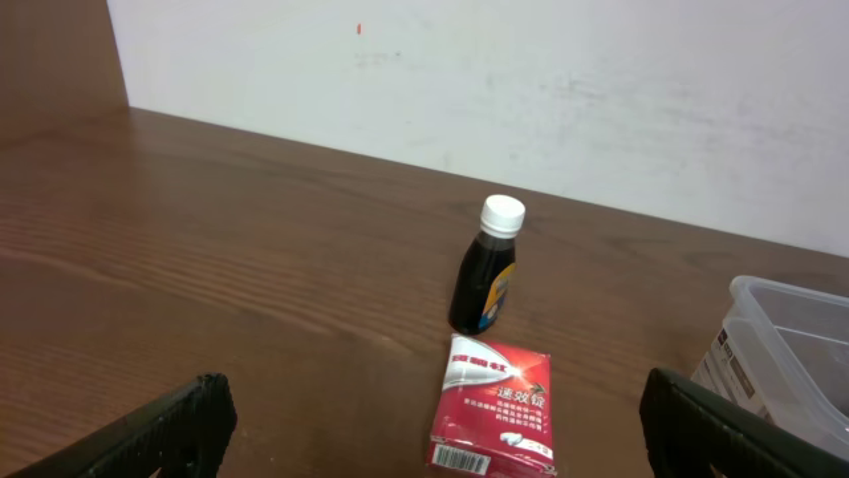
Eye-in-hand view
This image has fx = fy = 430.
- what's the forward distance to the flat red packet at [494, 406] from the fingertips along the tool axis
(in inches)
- Approx. 4.4 in.
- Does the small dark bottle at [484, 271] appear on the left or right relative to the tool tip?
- For the small dark bottle at [484, 271], it's right.
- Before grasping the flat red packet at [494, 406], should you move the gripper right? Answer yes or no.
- yes
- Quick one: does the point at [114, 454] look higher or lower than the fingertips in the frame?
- In the frame, the point at [114, 454] appears lower than the fingertips.
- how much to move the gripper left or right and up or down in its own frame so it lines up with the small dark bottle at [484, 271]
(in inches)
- Move the gripper 1.7 in right and 3.6 in down.
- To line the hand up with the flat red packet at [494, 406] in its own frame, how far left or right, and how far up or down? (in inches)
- The alignment correction needed for the flat red packet at [494, 406] in the gripper frame is 1.5 in right and 5.0 in down.
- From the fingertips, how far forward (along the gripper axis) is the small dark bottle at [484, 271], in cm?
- 20.8 cm along the approach axis.
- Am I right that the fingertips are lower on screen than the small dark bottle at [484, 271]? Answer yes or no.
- Yes.
